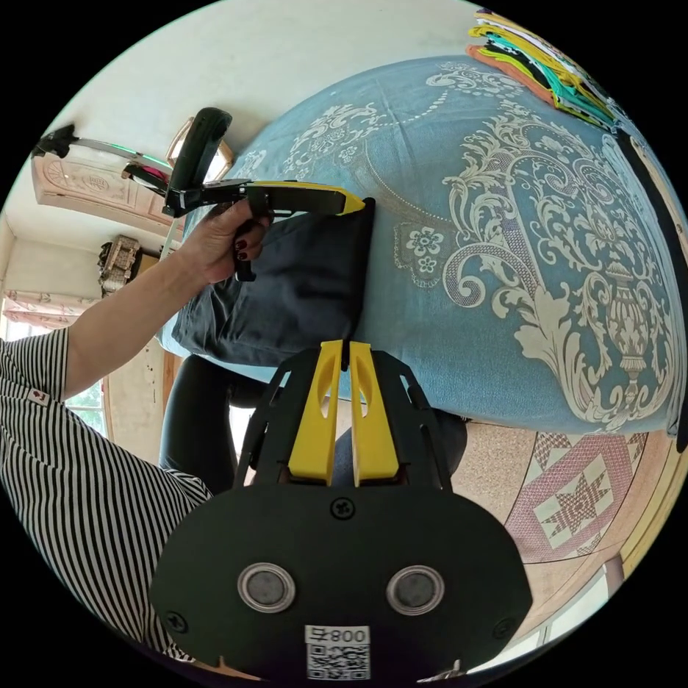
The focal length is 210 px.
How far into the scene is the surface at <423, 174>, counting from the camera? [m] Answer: 0.205 m
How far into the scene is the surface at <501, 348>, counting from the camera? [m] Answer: 0.145 m
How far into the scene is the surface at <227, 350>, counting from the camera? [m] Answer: 0.341 m
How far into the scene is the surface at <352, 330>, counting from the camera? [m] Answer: 0.222 m
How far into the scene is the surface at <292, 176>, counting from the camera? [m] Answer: 0.364 m
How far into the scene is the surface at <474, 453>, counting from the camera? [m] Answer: 0.594 m
